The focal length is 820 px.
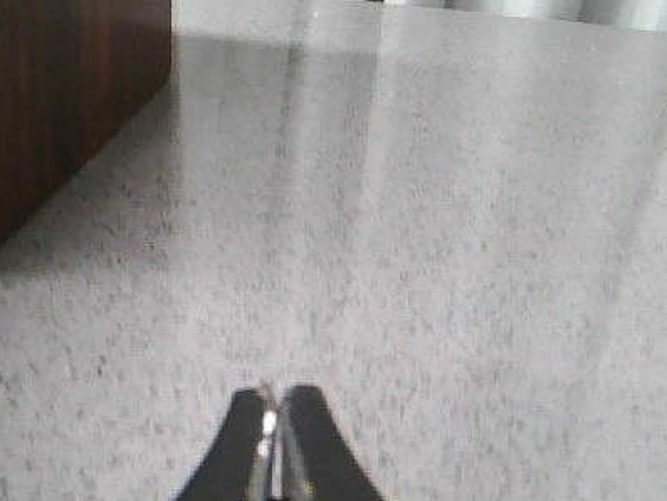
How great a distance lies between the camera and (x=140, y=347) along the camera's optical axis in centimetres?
27.2

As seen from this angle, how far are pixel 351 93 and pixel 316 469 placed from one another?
0.436 meters

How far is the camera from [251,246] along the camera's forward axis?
0.335 metres

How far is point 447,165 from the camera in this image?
42.5cm

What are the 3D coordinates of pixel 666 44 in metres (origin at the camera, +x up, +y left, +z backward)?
(0.161, -0.259, -0.660)

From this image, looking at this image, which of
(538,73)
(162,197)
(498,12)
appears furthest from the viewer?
(498,12)

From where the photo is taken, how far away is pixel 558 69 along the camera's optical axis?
0.586 meters

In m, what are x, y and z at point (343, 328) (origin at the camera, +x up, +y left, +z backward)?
(-0.028, -0.003, -0.292)

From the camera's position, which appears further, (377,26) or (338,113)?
(377,26)

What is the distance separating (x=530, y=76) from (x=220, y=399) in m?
0.390

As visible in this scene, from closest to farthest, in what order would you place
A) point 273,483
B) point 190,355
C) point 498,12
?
point 273,483 → point 190,355 → point 498,12

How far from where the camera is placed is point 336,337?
28.8 cm

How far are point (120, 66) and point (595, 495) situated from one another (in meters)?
0.294

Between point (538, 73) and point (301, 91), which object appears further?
point (538, 73)

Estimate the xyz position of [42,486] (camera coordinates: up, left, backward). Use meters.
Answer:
(-0.063, 0.077, -0.218)

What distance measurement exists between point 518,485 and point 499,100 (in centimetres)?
32.9

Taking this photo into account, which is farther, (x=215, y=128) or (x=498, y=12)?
(x=498, y=12)

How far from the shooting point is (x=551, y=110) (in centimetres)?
51.3

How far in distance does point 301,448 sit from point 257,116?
1.245 ft

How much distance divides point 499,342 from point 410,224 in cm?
8.6

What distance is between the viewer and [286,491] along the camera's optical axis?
0.313 feet

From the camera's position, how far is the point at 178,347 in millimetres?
274

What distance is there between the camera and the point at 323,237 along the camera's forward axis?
0.348 m
